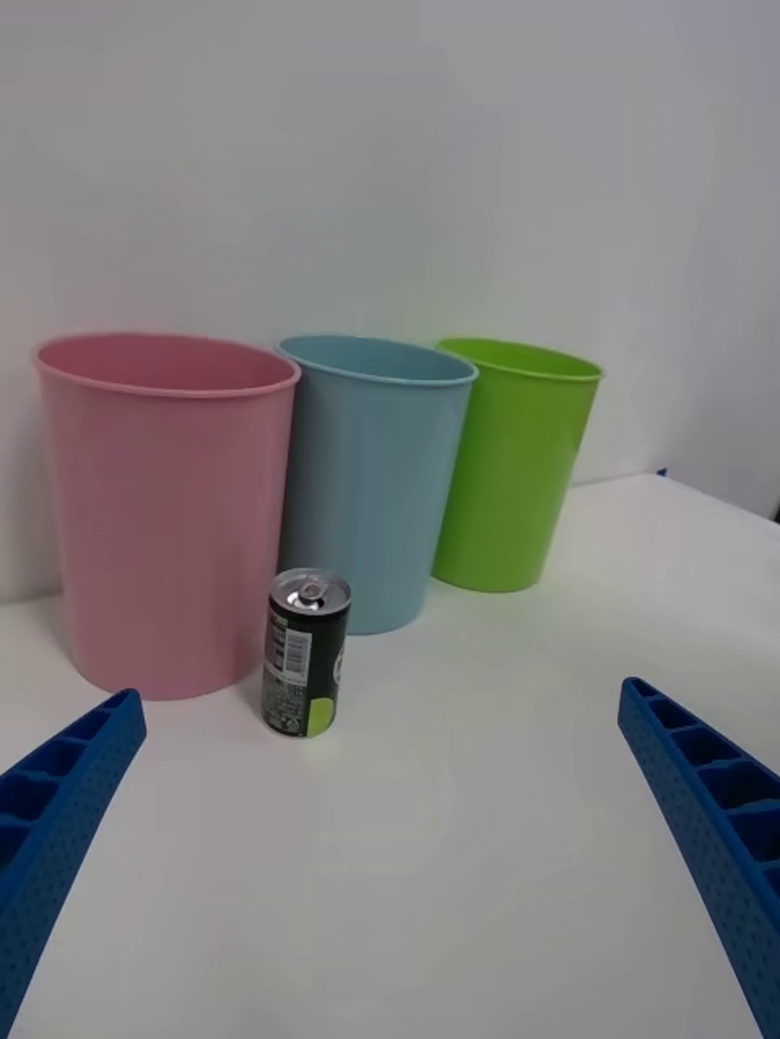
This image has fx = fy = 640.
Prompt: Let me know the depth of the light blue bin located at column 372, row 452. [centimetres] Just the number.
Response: 47

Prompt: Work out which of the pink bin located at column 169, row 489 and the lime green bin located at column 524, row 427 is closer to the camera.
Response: pink bin

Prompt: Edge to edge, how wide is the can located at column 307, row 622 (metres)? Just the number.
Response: 0.05

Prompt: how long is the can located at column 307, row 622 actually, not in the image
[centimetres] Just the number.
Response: 11

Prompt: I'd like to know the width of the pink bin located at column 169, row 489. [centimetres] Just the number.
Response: 14

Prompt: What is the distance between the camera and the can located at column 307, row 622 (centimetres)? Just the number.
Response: 39

